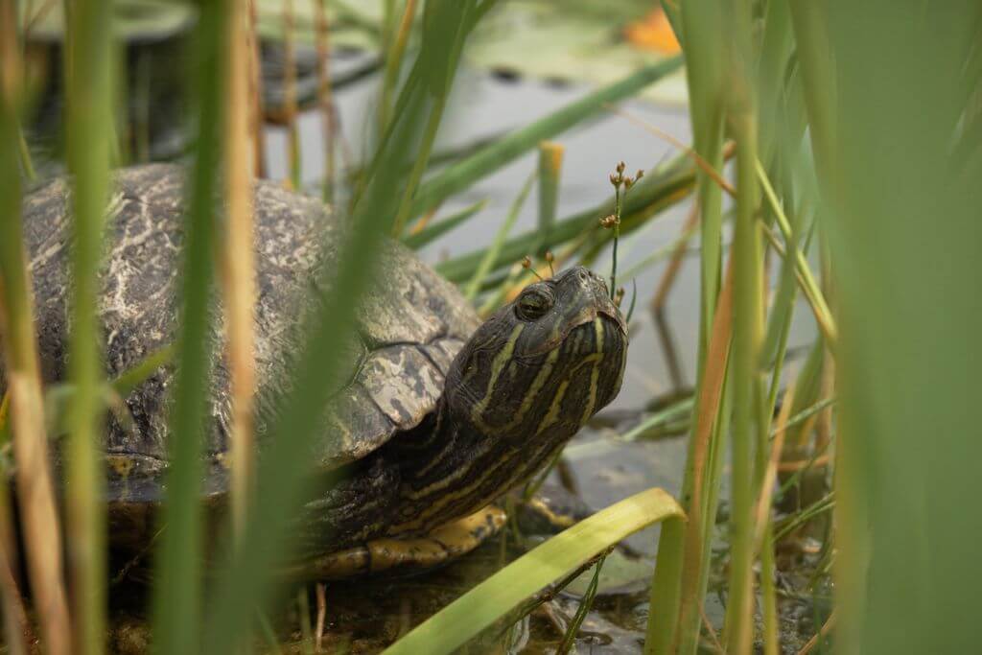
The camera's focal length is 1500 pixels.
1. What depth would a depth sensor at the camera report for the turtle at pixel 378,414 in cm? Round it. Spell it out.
fifty-one centimetres
